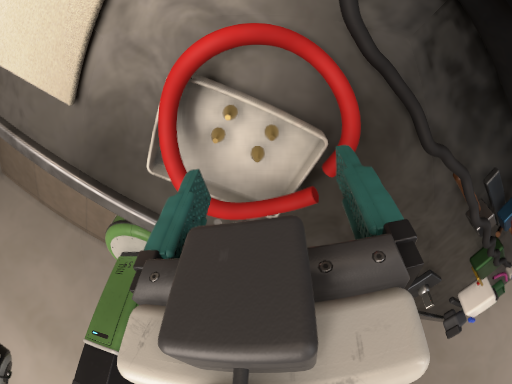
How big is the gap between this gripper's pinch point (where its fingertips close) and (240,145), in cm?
11.1

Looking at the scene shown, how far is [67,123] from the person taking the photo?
239mm

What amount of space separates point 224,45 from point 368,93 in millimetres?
160

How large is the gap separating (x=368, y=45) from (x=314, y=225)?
25.8 centimetres

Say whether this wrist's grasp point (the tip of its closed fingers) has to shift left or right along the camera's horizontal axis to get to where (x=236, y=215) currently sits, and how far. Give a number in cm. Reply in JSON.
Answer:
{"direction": "left", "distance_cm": 3.1}

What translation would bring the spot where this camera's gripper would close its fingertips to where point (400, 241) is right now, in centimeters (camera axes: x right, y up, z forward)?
(4.6, -3.2, -8.4)

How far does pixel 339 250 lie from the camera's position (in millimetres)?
68

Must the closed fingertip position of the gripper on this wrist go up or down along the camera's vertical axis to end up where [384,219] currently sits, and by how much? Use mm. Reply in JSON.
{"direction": "down", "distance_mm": 25}

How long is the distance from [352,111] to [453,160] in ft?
0.536

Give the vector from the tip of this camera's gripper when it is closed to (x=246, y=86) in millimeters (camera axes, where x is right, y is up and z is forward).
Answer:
(-19, 96, 60)

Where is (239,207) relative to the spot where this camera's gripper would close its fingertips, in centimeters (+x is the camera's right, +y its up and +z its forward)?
(-2.8, -3.0, 9.4)

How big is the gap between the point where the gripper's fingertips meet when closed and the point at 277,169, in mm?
120

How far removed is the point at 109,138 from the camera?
256 mm

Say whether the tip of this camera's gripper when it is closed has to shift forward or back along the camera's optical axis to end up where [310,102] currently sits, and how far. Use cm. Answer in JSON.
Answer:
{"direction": "forward", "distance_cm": 6.7}

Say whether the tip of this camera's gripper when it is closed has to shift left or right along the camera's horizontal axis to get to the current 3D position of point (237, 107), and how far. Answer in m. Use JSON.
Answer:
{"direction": "left", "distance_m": 0.029}

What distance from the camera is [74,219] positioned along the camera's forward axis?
1.525 meters

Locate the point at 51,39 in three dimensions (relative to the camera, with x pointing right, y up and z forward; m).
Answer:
(-0.253, 0.189, 0.150)

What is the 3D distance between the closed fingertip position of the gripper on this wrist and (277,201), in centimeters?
10.7

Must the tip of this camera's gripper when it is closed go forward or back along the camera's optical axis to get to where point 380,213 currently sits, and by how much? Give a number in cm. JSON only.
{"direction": "back", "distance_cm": 7.0}

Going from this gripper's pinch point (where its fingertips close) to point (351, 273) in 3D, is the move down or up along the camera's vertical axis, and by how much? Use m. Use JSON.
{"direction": "down", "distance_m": 0.037}
